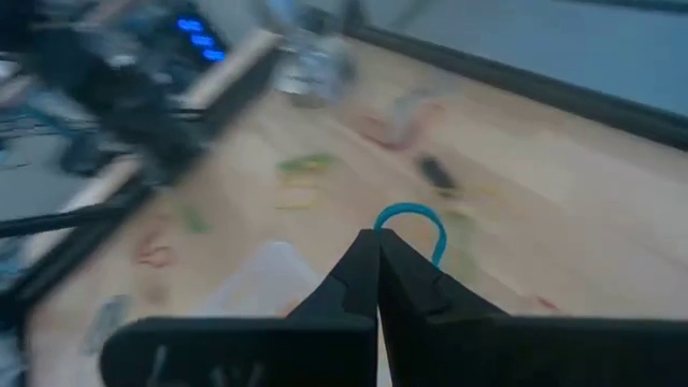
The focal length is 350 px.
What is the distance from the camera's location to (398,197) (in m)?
0.403

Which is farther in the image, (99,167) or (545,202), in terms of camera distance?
(99,167)

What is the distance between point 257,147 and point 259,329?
54.7cm

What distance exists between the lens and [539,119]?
0.381m

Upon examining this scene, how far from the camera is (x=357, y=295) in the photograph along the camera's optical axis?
6.6 centimetres

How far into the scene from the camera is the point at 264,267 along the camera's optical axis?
42.7 centimetres

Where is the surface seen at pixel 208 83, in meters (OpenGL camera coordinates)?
(-0.271, 0.223, -0.704)

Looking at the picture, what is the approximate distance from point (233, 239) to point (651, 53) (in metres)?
0.530

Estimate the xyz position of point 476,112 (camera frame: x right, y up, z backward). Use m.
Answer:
(0.163, 0.098, -0.421)

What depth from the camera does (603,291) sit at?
0.277 m

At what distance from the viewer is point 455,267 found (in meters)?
0.335

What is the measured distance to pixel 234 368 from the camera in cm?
3.5

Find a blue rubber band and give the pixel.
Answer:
[411,210]

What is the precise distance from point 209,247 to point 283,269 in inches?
5.37

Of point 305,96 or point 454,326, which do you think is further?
point 305,96

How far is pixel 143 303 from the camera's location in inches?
18.91

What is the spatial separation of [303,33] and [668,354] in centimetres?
55.1

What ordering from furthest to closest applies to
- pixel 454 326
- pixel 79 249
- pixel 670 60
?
1. pixel 79 249
2. pixel 670 60
3. pixel 454 326
